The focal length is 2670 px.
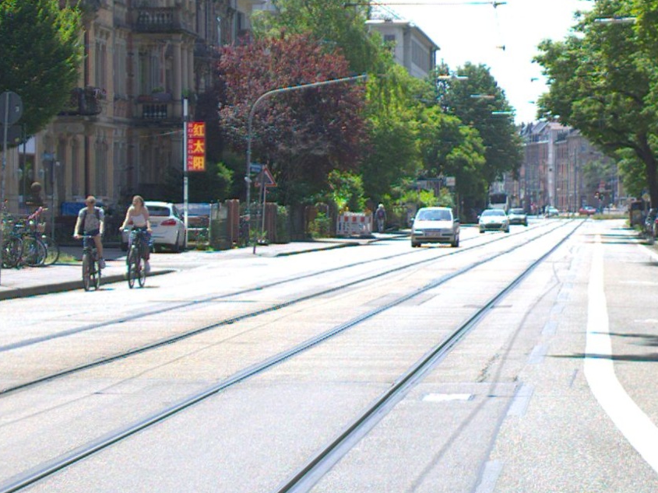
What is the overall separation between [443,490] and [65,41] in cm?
5583

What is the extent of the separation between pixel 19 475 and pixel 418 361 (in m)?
9.96

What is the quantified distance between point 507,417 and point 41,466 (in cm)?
421

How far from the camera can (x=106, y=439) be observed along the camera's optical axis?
1645cm

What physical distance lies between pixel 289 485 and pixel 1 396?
655 centimetres

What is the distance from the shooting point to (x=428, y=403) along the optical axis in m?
19.3

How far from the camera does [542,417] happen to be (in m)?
17.9

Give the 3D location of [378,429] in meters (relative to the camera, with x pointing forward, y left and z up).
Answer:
(17.59, -0.32, -1.20)

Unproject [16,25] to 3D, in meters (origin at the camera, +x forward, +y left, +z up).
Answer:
(68.38, 8.02, 5.65)

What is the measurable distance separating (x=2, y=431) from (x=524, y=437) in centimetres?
331

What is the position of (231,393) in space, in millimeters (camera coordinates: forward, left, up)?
(20270, 741, -1115)

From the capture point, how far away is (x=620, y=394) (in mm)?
19979

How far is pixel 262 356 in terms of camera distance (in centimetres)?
2482

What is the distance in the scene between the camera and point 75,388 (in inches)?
815

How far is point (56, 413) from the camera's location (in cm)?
1842

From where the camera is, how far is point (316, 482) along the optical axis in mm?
14220

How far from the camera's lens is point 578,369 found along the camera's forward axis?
22710 mm

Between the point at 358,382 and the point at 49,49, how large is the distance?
47.9 metres
